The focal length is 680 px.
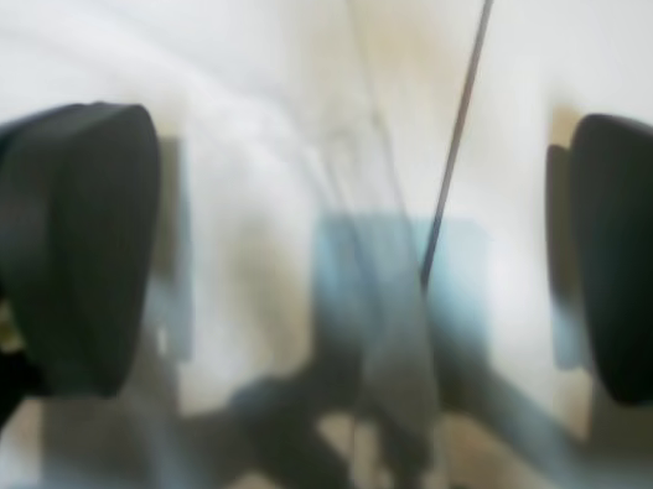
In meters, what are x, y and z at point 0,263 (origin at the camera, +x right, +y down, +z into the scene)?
(-0.034, 0.002, 0.073)

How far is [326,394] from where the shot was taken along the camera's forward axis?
144mm

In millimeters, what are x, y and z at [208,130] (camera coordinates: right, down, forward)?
(-25, -24, 143)

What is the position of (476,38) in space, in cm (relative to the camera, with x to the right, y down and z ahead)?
(3.1, -4.2, 13.6)

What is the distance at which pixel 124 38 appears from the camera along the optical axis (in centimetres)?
14.4

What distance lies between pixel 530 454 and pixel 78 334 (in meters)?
0.100

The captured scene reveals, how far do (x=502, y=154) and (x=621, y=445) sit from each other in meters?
0.065

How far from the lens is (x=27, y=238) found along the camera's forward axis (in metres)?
0.072

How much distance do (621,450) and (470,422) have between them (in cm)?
3.2

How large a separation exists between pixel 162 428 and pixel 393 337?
0.053 metres

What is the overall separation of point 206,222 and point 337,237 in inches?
1.10

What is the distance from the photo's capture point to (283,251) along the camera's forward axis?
143 millimetres

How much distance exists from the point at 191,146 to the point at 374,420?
69 millimetres

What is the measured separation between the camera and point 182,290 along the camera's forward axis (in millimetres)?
146

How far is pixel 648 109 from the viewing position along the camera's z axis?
0.435 feet

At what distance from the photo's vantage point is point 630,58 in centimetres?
13.2

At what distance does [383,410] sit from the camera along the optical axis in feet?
0.470

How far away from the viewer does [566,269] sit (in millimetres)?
138
